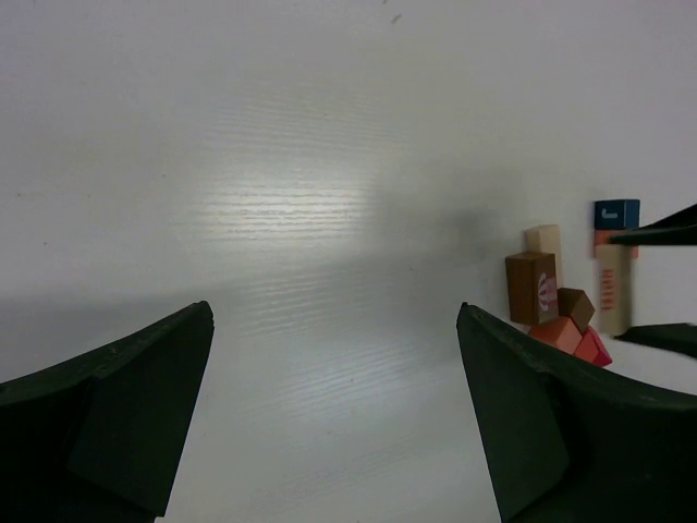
### Along its longest axis, how long is the pale block at column 613, row 256 in inches?
approx. 2.3 in

### Is the pale block at column 613, row 256 more than 1.7 in wide, edge to edge?
no

